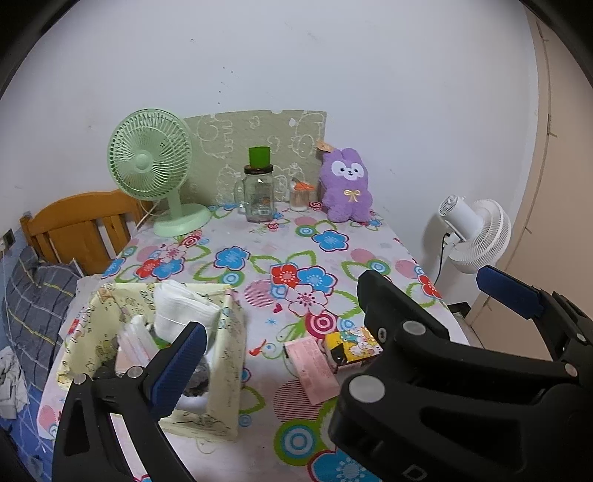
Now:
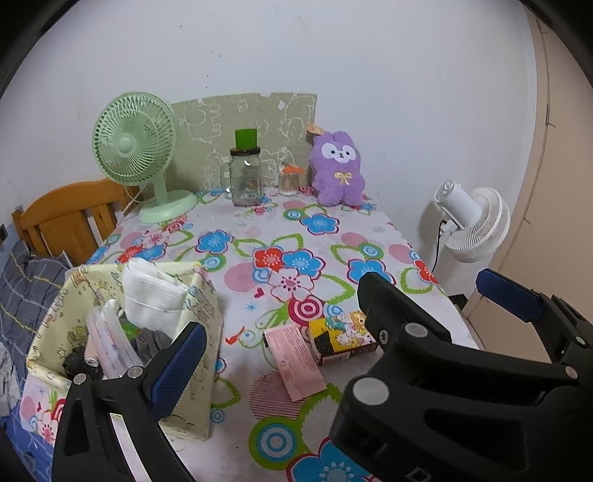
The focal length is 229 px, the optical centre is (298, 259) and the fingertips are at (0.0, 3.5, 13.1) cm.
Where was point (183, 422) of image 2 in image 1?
[223, 427]
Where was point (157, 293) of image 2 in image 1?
[190, 312]
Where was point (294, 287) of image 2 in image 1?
[309, 303]
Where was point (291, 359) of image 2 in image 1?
[311, 369]
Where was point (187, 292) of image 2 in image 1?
[220, 312]
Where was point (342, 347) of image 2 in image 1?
[354, 358]
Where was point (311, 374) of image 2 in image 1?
[328, 381]
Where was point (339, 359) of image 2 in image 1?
[352, 368]
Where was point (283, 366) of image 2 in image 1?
[303, 375]
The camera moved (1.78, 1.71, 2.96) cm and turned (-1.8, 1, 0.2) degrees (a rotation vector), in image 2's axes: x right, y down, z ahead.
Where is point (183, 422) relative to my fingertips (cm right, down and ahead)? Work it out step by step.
In image 1: (223, 427)
Lens distortion: too large to triangulate
Depth by eye ≈ 12.1 cm
Right of the camera ≈ -8.6 cm
Down from the camera ≈ 12.2 cm
Offset = (right, down, depth) − fingertips = (-8.6, 12.2, 12.1) − (0.0, 3.5, 13.1) = (-8.6, 8.7, -1.0) cm
Between the fingers? no
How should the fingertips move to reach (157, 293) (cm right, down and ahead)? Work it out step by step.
In image 1: (190, 312)
Lens distortion: too large to triangulate
Depth by eye ≈ 18.8 cm
Right of the camera ≈ -13.6 cm
Down from the camera ≈ 3.3 cm
Offset = (right, down, depth) − fingertips = (-13.6, 3.3, 18.8) − (0.0, 3.5, 13.1) = (-13.6, -0.2, 5.7) cm
Between the fingers? no
